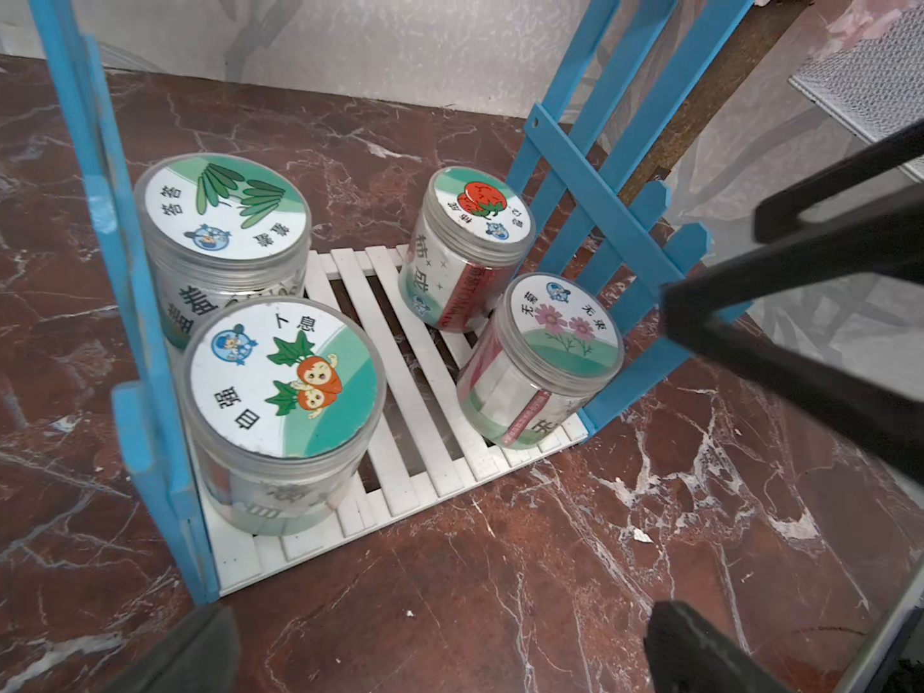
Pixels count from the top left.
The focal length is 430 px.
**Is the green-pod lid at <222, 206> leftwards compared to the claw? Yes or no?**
Yes.

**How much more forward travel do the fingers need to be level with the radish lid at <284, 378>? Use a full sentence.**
Moving straight along its axis, the tool tip reaches the level of the radish lid at <284, 378> after 10.2 cm.

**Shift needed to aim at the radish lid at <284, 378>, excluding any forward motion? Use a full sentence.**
Lining the jaws up with the radish lid at <284, 378> requires a translation of 6.6 cm to the left and 0.6 cm up.

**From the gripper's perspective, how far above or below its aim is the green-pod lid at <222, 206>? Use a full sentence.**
In the gripper's own frame, the green-pod lid at <222, 206>'s up/down displacement from the approach line is 6.3 cm up.

